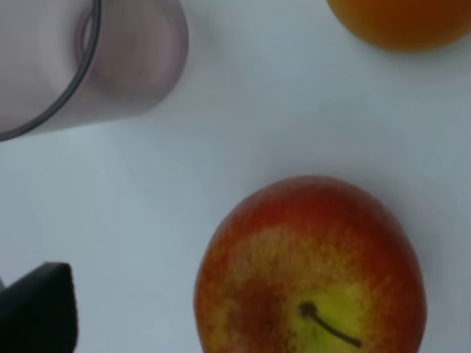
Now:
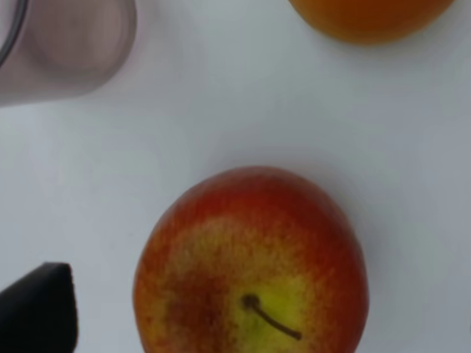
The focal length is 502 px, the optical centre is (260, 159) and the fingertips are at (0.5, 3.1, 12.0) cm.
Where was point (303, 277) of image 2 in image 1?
[360, 285]
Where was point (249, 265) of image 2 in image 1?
[306, 274]
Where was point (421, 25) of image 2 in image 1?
[466, 31]
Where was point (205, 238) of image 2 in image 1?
[263, 247]
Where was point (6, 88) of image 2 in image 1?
[75, 112]
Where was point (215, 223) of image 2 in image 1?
[272, 232]
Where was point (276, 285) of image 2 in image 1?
[333, 293]
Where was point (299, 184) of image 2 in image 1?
[351, 192]
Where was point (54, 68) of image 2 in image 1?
[117, 89]
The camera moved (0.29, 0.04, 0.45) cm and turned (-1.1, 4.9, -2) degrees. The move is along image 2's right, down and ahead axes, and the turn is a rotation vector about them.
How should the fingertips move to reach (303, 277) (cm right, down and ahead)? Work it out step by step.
Same point in image 1: (360, 285)
Lens distortion: small
With the camera's turn undone = (360, 285) rotated by (1.1, -4.9, 2) degrees = (311, 276)
Disparity in x = 311 − 303 = 8 px, too small to triangulate
Depth by eye ≈ 14.6 cm
Right of the camera = (x − centre x) × depth ÷ focal length = (303 − 260) × 14.6 ÷ 502 = 1.3 cm
Down from the camera = (y − centre y) × depth ÷ focal length = (277 − 159) × 14.6 ÷ 502 = 3.4 cm
Offset = (right, down, depth) − fingertips = (1.3, 3.4, 14.6) − (0.5, 3.1, 12.0) = (0.8, 0.3, 2.6) cm
Between the fingers? no
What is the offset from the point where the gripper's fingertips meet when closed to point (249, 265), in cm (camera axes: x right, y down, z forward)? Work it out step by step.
Same point in image 1: (306, 274)
Lens distortion: small
With the camera's turn undone = (306, 274) rotated by (1.1, -4.9, 2) degrees = (259, 264)
Disparity in x = 259 − 249 = 10 px
Pixels from centre = 259 − 260 = -1 px
Depth = (focal length × move right − pixels from centre × move ahead) ÷ disparity = (502 × 0.29 − (-1) × 0.45) ÷ 10 = (145.58 − (-0.45)) ÷ 10 = 146.03 ÷ 10 = 14.6 cm
Right of the camera = (x − centre x) × depth ÷ focal length = (249 − 260) × 14.6 ÷ 502 = -0.3 cm
Down from the camera = (y − centre y) × depth ÷ focal length = (265 − 159) × 14.6 ÷ 502 = 3.1 cm
Offset = (right, down, depth) − fingertips = (-0.3, 3.1, 14.6) − (0.5, 3.1, 12.0) = (-0.8, 0.0, 2.6) cm
Between the fingers? no
